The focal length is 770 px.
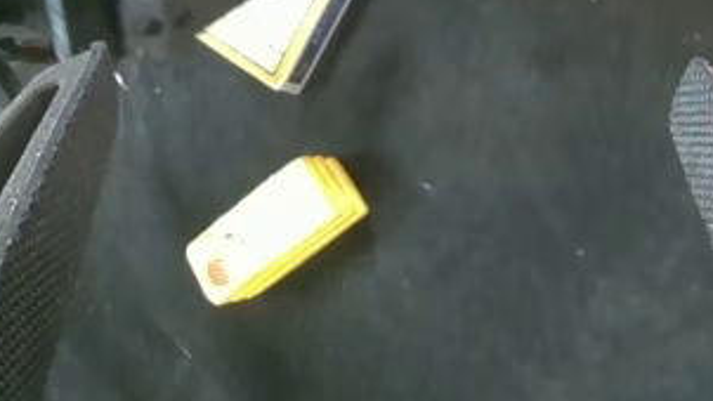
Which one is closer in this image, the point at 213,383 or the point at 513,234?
the point at 513,234

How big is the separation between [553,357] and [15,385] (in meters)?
0.23

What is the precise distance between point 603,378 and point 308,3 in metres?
0.18

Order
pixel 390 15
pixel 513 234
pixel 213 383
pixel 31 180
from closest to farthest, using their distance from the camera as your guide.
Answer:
1. pixel 31 180
2. pixel 513 234
3. pixel 390 15
4. pixel 213 383

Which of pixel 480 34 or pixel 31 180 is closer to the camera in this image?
pixel 31 180

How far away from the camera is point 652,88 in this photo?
26.7 centimetres

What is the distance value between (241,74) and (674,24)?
17.7cm

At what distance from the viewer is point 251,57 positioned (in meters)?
0.32

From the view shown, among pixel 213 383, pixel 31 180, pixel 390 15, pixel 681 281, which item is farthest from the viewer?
pixel 213 383

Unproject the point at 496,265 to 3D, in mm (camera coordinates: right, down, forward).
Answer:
(52, 23, 289)

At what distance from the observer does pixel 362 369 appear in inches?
12.27

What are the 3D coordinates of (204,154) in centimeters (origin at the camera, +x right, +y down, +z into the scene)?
(-6.9, -2.1, 34.4)

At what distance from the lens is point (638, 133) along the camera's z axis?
269mm

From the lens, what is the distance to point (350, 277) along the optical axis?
12.39 inches

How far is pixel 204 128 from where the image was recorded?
344 mm

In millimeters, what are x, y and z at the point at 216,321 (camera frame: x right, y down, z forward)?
(-61, 52, 341)

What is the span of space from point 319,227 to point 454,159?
0.06 metres

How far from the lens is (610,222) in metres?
0.27

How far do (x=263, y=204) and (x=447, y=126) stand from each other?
0.253ft

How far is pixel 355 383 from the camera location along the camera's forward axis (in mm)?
313

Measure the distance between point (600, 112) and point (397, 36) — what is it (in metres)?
0.09

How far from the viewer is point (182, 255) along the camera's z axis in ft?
1.14

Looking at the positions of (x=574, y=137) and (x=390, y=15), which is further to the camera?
(x=390, y=15)
